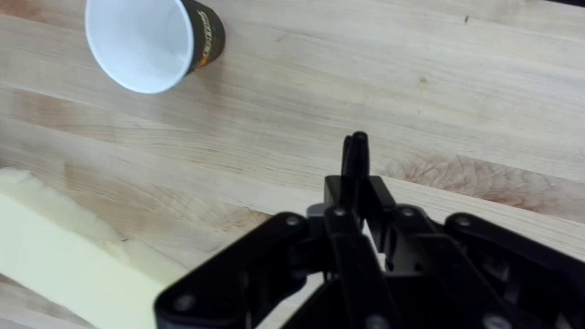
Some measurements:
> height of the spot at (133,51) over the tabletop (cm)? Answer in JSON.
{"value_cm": 8.2}
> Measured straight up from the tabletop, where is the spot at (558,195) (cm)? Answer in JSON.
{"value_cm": 0.0}
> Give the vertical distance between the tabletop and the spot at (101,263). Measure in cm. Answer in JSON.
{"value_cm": 5.2}
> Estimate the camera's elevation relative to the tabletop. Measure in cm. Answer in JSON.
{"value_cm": 35.8}
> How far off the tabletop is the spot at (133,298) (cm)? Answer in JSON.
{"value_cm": 5.6}
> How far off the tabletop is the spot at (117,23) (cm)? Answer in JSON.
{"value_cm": 8.9}
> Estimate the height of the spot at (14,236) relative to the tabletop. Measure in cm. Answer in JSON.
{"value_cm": 5.4}
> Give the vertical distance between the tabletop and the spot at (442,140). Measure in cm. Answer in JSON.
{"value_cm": 0.0}
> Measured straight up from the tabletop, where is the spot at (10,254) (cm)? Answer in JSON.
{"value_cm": 5.5}
